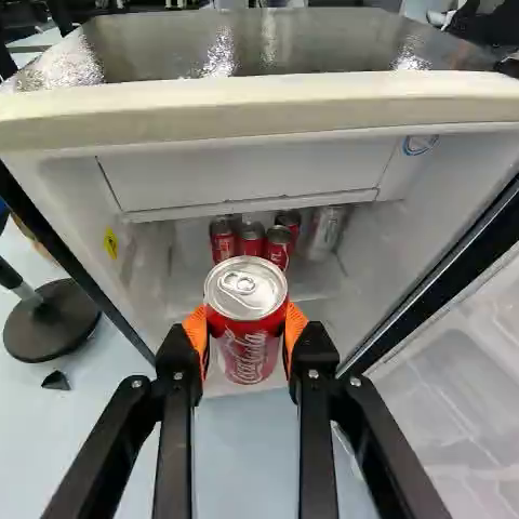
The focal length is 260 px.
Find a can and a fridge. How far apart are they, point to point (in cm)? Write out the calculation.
Can: pixel (247, 292), depth ~ 16.3 cm
Fridge: pixel (158, 123), depth ~ 16.5 cm
Gap in the image plane ~ 12.2 cm
Depth gap = 16.5 - 16.3 = 0.2 cm
Straight-line distance = sqrt(gap in the image plane**2 + depth gap**2) = sqrt(12.2**2 + 0.2**2) = 12.2 cm
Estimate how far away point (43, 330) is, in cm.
81.2
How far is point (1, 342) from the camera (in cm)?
86.8
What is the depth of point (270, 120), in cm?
17.2
